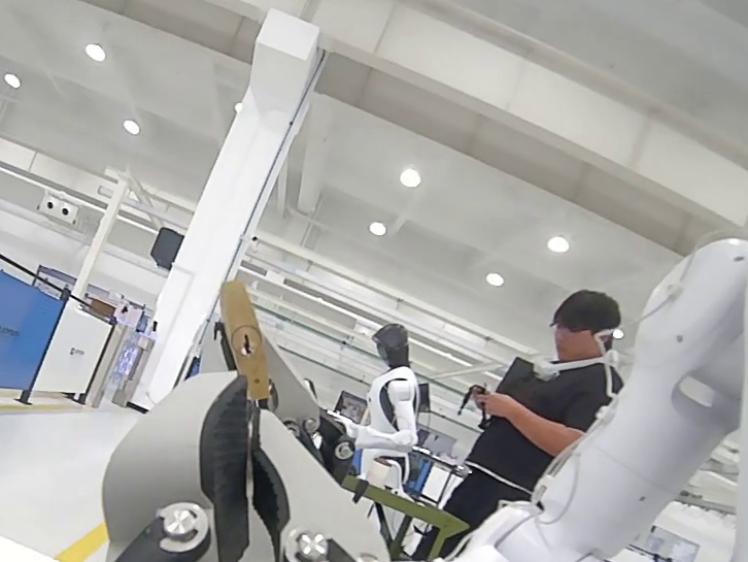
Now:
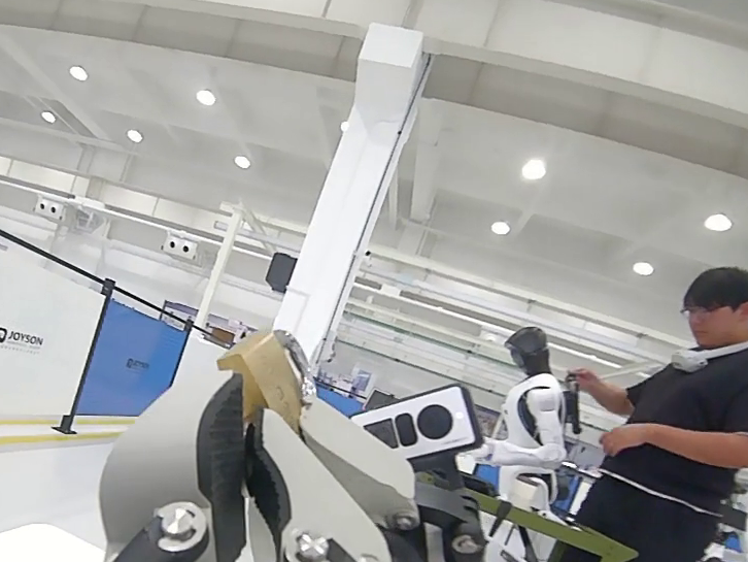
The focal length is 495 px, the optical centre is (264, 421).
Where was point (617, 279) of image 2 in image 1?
[473, 287]
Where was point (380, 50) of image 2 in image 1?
[278, 37]
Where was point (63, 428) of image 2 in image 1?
out of view
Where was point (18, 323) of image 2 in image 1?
out of view
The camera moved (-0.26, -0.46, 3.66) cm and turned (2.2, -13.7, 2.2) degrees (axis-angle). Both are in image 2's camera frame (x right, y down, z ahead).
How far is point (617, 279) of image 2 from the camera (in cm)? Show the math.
In image 1: (473, 287)
Lens distortion: too large to triangulate
Depth ≈ 595.8 cm
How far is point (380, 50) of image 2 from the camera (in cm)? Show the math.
In image 1: (278, 37)
Lens distortion: too large to triangulate
Depth ≈ 374.0 cm
